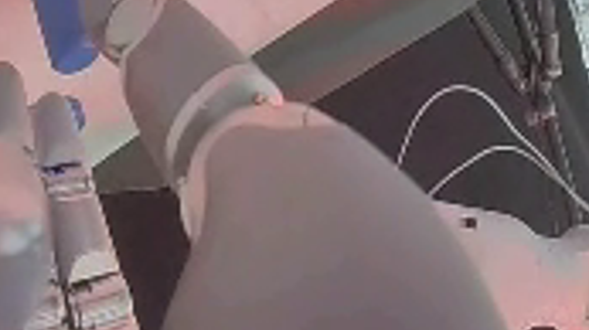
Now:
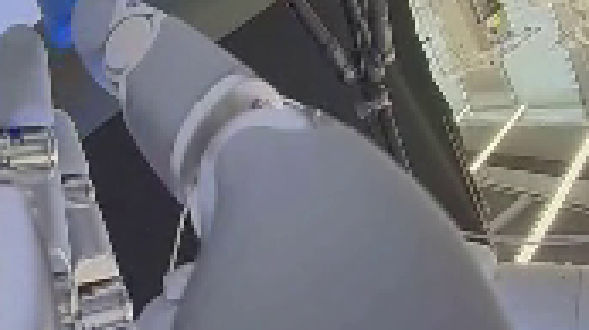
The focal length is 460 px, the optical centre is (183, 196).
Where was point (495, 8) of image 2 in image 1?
out of view
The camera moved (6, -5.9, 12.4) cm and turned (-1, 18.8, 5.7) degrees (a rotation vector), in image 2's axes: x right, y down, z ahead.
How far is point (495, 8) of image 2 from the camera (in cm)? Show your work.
Same point in image 1: out of view, so can't triangulate
Depth: about 312.5 cm
